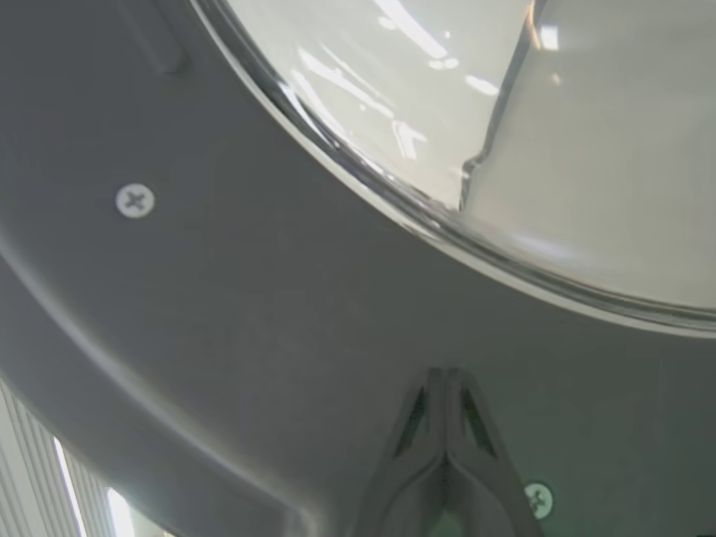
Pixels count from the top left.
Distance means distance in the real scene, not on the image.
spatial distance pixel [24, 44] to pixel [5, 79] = 0.8cm
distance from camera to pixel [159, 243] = 11.3cm
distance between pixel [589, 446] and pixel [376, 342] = 5.5cm
